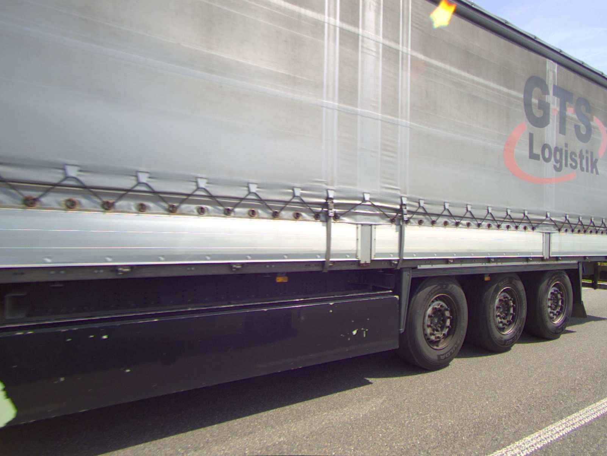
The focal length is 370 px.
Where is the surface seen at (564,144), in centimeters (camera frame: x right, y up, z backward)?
(388, 119, -568)

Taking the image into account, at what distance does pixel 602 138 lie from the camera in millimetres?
6384

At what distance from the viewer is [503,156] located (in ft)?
15.8

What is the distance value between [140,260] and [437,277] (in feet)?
11.3

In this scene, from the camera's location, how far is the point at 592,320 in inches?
262

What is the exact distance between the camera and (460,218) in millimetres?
4291

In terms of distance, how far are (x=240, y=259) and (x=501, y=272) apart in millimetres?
4525

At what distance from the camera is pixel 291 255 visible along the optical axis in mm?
3080

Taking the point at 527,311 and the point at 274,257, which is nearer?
the point at 274,257

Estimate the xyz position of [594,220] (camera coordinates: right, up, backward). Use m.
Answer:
(4.64, 0.12, -6.08)

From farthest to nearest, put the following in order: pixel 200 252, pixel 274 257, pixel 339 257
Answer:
pixel 339 257 → pixel 274 257 → pixel 200 252

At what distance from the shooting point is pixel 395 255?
3.79 metres

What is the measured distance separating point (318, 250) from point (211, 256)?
0.97 m

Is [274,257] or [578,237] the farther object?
[578,237]

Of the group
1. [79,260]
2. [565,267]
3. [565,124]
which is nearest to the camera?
[79,260]

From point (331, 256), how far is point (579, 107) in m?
5.25

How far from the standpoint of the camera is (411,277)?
14.6 feet

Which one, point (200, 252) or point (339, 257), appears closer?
point (200, 252)

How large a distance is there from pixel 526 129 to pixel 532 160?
1.33ft

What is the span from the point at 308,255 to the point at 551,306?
14.4 feet

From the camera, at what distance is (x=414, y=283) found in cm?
442

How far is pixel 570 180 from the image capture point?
5.80 metres

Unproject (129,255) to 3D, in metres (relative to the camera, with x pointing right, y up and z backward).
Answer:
(-1.15, -0.17, -2.43)
